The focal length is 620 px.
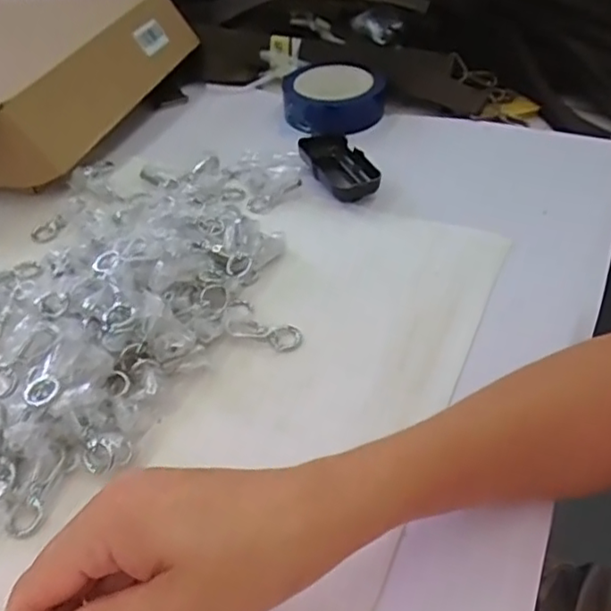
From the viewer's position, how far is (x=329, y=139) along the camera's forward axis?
651 millimetres

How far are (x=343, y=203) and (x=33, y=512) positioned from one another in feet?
1.209

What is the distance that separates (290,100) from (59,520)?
51.5 cm

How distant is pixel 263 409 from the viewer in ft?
1.388

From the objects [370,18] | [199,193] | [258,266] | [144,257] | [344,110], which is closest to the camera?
[144,257]

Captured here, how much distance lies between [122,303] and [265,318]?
0.345ft

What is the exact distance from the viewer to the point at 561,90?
0.737 metres

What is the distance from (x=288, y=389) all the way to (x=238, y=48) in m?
0.555

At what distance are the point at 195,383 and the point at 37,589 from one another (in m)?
0.193

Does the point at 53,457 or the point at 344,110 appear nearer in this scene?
the point at 53,457

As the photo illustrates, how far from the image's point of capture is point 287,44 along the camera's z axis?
79.6 cm

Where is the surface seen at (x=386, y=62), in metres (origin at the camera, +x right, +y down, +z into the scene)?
(0.099, -0.297, 0.757)

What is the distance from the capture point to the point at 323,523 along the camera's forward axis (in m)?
0.260

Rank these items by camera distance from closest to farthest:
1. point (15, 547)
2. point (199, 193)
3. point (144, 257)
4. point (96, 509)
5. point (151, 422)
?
1. point (96, 509)
2. point (15, 547)
3. point (151, 422)
4. point (144, 257)
5. point (199, 193)

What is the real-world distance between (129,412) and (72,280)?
0.144 meters

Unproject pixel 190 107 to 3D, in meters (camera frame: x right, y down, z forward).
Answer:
(-0.144, -0.249, 0.781)

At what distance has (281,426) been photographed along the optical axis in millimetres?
418

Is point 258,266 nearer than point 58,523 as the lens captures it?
No

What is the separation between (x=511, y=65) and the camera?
70.9cm

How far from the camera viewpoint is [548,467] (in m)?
0.342

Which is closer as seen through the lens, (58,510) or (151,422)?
(58,510)

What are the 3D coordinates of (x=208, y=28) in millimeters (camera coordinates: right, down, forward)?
(-126, -360, 806)

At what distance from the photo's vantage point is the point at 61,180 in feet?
2.030
